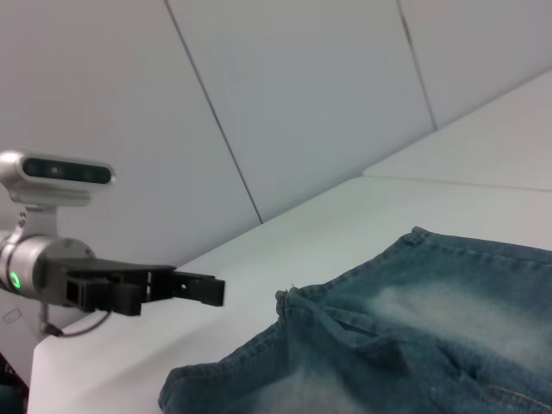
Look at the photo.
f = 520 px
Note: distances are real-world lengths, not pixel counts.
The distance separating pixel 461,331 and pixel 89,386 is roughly 40.2cm.
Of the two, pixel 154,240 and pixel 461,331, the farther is pixel 154,240.
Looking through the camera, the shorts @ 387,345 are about 36.4cm away.
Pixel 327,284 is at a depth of 56.0cm.
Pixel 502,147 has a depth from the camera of 76.9cm.
